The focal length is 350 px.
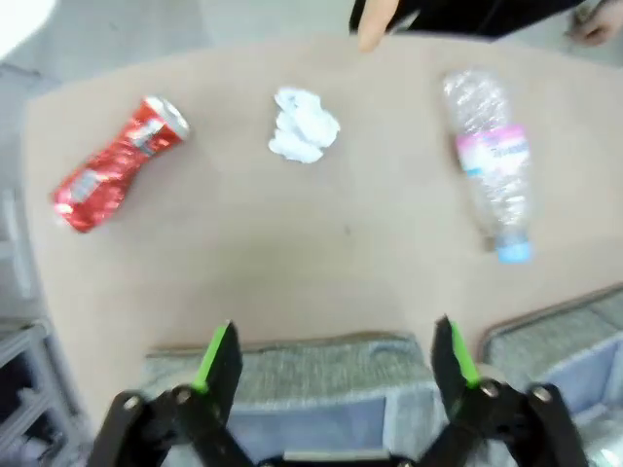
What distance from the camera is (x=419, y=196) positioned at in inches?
11.71

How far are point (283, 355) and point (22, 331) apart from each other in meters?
1.420

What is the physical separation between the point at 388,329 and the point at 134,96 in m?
0.316

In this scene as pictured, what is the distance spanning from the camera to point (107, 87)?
0.877ft

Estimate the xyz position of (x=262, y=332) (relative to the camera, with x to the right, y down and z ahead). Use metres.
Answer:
(-0.048, 0.085, 0.313)

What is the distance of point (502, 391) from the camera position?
0.090 m

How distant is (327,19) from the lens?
106.6 cm

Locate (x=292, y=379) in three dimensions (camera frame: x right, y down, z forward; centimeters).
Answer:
(-1.7, 11.0, 26.1)

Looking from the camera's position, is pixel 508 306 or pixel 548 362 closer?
pixel 548 362

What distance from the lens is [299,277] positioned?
12.02 inches

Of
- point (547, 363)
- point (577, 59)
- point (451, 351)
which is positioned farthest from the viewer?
point (577, 59)

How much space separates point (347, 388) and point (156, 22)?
1342 millimetres

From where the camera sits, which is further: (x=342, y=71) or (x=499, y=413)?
(x=342, y=71)

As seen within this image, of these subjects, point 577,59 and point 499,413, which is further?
point 577,59

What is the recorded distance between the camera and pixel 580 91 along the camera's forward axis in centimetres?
28.5

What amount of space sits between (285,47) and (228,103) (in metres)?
0.069

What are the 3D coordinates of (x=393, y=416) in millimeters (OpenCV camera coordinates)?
(82, 185, 329)

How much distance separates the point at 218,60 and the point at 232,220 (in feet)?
0.460

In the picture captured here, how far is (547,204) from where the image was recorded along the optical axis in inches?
12.00

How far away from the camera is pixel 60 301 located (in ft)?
0.982

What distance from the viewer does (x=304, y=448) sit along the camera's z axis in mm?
334

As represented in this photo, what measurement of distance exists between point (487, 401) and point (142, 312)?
30.7 centimetres

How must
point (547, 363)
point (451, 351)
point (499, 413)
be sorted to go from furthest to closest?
point (547, 363) → point (451, 351) → point (499, 413)
